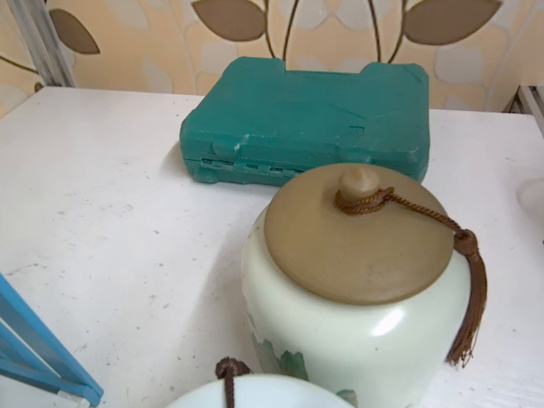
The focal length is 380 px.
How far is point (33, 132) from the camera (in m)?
0.499
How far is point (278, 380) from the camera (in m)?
0.133
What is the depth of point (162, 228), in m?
0.355
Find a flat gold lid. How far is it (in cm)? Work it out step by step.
Pixel: (350, 255)
Opposite edges: (265, 234), (454, 234)
Size in the image = 454 - 265 = 189 px
Real size ~ 9.3 cm
Depth = focal length * real size / size in the image = 380 * 9.3 / 189 = 18.7 cm
